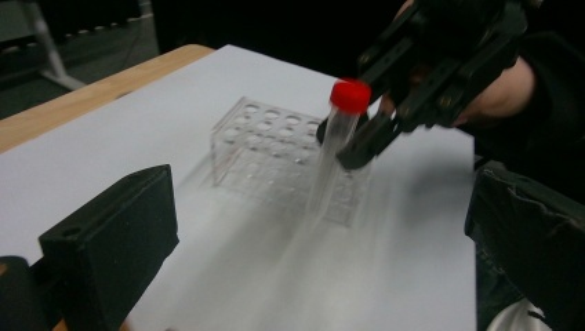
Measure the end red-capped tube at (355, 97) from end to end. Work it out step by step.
Actual size ≈ 2.1 cm
Opposite edges: (333, 90), (369, 102)
Size in the image = √((369 - 333)² + (102 - 90)²) = 38 px
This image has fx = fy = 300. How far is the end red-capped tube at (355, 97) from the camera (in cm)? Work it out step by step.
Distance from the camera = focal length × actual size / size in the image = 300 × 2.1 / 38 = 16.6 cm
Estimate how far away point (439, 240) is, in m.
0.311
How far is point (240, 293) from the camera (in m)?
0.247
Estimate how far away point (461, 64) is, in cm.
17.7
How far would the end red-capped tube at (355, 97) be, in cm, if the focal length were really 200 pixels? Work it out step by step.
Distance from the camera = focal length × actual size / size in the image = 200 × 2.1 / 38 = 11.1 cm
